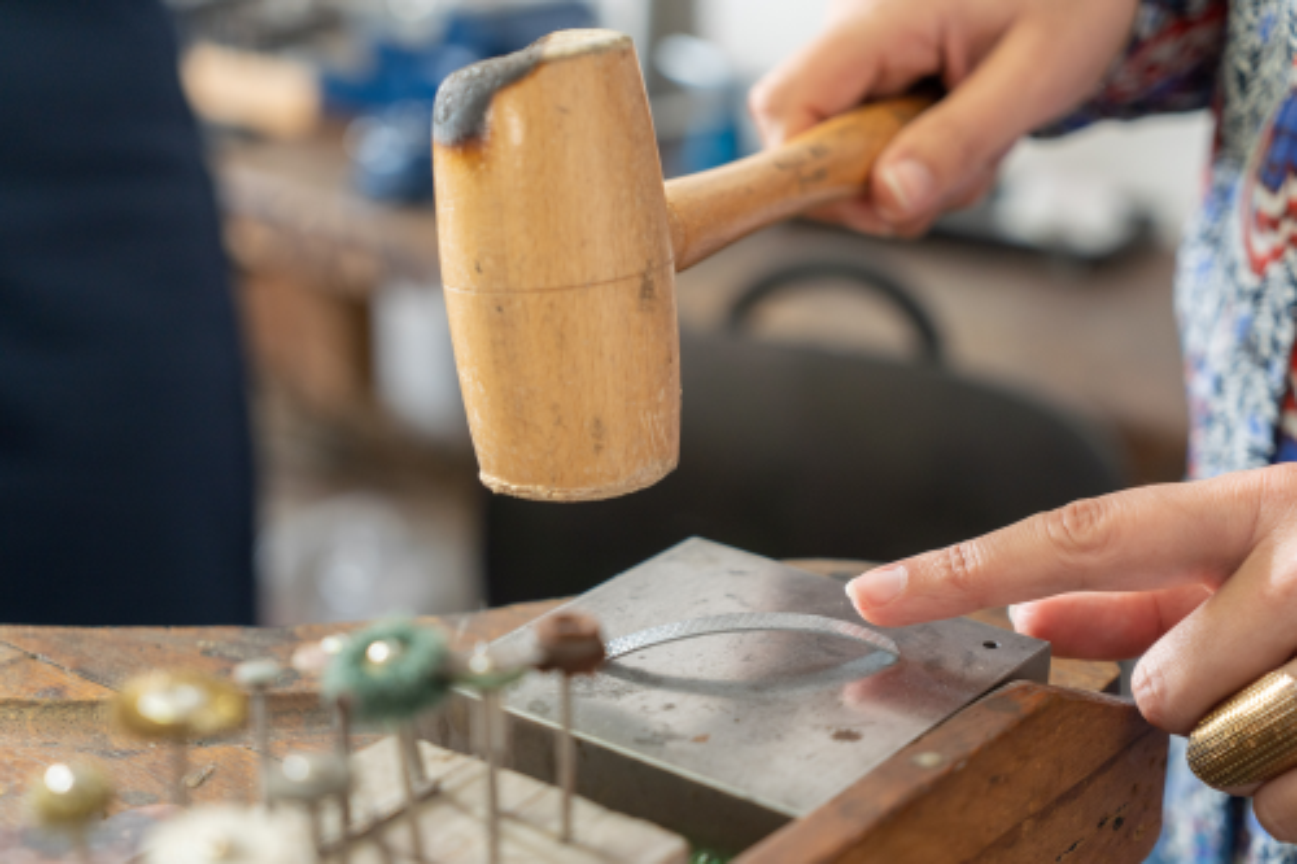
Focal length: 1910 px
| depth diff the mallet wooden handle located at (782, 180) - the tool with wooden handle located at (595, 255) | 8cm |
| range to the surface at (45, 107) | 67cm |
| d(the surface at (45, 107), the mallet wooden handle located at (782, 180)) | 31cm |
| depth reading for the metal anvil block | 42cm |
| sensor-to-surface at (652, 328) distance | 41cm |
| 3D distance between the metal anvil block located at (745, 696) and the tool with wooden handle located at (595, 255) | 10cm |
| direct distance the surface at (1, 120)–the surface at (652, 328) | 34cm |
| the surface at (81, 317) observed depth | 69cm |
